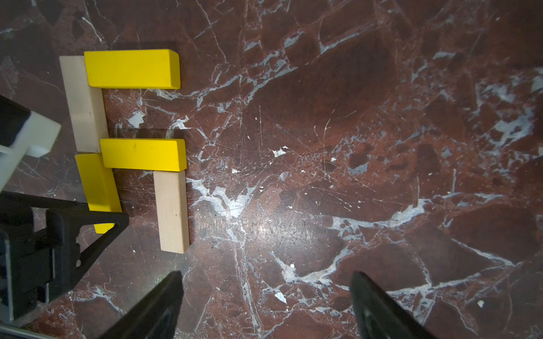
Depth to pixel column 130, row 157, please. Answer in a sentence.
In camera coordinates, pixel column 130, row 157 has a depth of 20.1 cm.
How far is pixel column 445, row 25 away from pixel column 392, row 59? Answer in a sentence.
A straight line from pixel column 445, row 25 to pixel column 392, row 59 would be 4.0 cm long.
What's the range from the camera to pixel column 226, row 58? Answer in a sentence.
From where the picture was taken, pixel column 226, row 58 is about 17.8 cm away.
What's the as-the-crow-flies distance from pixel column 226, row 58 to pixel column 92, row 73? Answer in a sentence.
Measured point to point, pixel column 226, row 58 and pixel column 92, row 73 are 13.4 cm apart.
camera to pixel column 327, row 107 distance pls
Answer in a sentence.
Along the camera's viewing axis, pixel column 327, row 107 is 17.3 cm out.
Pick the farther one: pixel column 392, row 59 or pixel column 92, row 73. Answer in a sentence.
Between pixel column 392, row 59 and pixel column 92, row 73, the one lying at greater depth is pixel column 92, row 73.
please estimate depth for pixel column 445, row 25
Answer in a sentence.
The distance between the camera and pixel column 445, row 25 comes out to 14.6 cm.
